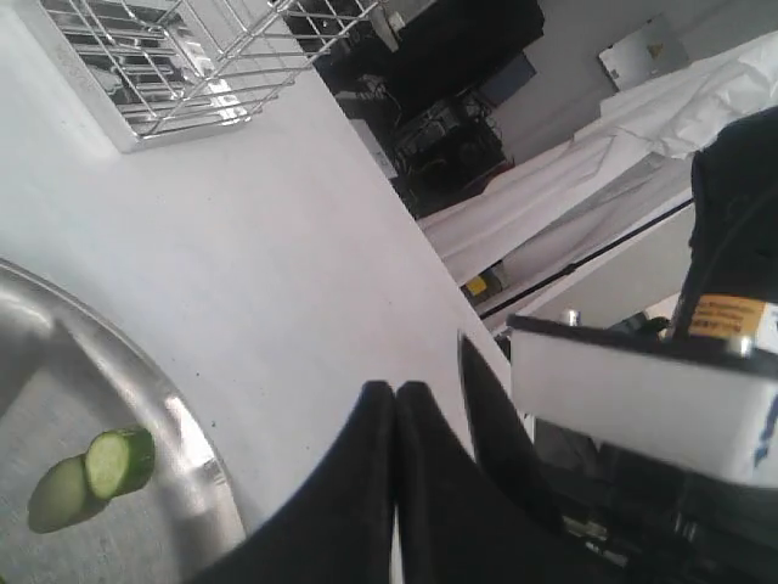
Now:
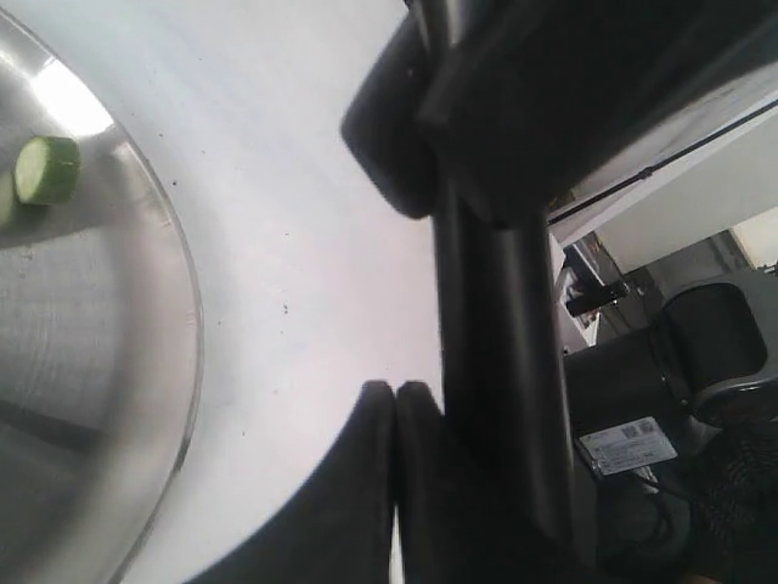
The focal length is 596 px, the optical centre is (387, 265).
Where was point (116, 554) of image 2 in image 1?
out of view
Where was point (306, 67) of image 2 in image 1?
[305, 254]
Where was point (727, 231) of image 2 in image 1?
[641, 313]
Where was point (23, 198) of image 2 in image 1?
[101, 494]
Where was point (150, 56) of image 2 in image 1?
[182, 288]
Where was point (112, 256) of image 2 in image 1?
[174, 530]
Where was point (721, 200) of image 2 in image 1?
[633, 284]
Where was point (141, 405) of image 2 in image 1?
out of view
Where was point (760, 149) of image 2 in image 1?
[664, 238]
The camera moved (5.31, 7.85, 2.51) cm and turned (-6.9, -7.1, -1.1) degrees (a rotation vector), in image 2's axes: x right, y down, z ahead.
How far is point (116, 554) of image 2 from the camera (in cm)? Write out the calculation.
Same point in image 1: out of view, so can't triangulate
Depth ≈ 18.1 cm
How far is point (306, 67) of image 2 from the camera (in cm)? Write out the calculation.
Same point in image 1: (305, 254)
Lens distortion: small
Corrected for the turn = (305, 254) rotated by (6.9, 7.1, 1.1) degrees = (380, 181)
Parallax in y = 181 - 67 = 114 px
Pixels from centre = 181 - 265 = -84 px
Depth = (focal length · move down - pixels from centre · move ahead) / parallax = (596 · 7.85 - (-84) · 2.51) / 114 = (4678.6 - (-210.84)) / 114 = 4889.44 / 114 = 42.9 cm
